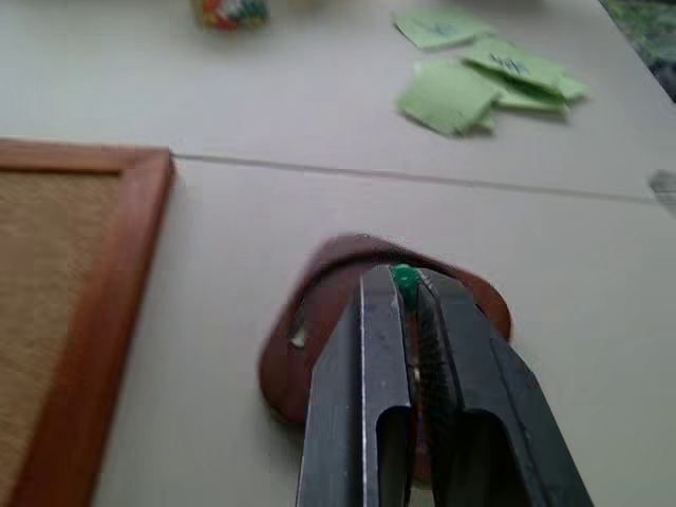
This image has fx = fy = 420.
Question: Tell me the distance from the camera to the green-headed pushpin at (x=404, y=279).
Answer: 3.4 inches.

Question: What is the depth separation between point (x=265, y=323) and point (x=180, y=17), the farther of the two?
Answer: 4.5 inches.

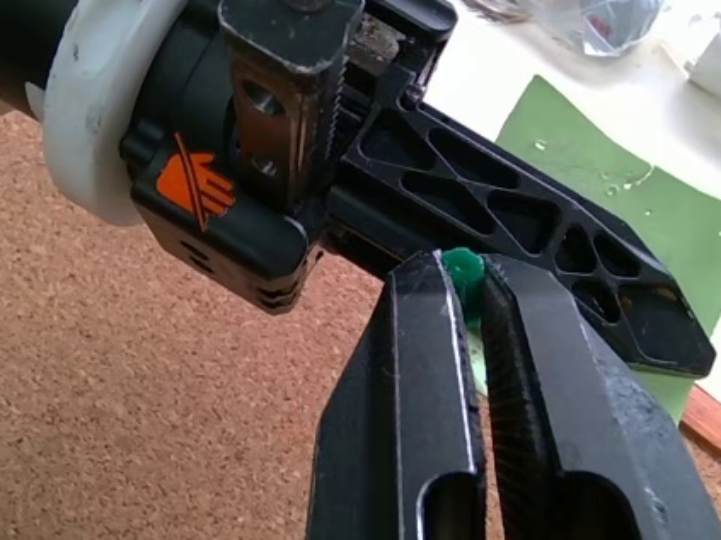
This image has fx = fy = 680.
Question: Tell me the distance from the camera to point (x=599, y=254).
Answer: 4.5 inches.

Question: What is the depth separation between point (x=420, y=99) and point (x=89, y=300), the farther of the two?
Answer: 3.6 inches.

